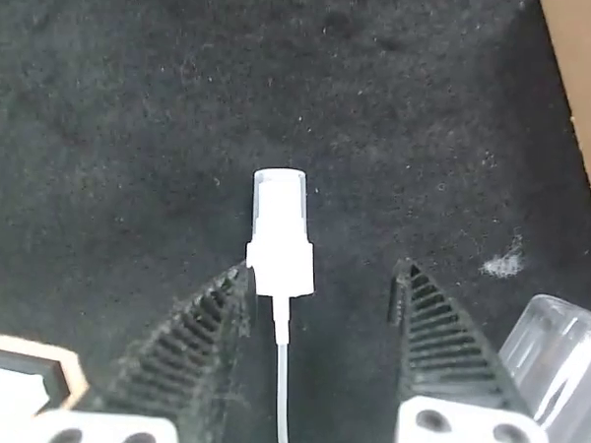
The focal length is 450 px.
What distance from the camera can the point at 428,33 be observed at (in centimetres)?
16.8

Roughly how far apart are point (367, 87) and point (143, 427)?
0.136m

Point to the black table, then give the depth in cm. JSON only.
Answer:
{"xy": [132, 88], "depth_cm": 16.4}

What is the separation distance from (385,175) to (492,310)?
6.4cm

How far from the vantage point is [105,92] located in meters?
0.163

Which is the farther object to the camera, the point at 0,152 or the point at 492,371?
the point at 0,152

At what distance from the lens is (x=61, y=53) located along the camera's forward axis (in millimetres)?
163

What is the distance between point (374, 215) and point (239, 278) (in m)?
0.064

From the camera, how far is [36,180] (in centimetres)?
16.2

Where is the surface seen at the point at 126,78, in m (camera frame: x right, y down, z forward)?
(-0.062, -0.053, 0.164)

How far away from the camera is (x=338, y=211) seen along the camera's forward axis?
166mm

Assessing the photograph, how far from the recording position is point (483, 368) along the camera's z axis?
0.298 feet

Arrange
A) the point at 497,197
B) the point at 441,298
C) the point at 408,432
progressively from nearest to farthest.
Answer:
the point at 408,432, the point at 441,298, the point at 497,197

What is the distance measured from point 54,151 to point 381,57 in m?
0.126

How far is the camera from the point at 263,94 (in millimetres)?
166

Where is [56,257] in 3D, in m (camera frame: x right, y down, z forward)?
(-0.087, 0.013, 0.162)

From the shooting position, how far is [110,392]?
8.5 cm

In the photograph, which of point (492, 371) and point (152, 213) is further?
point (152, 213)
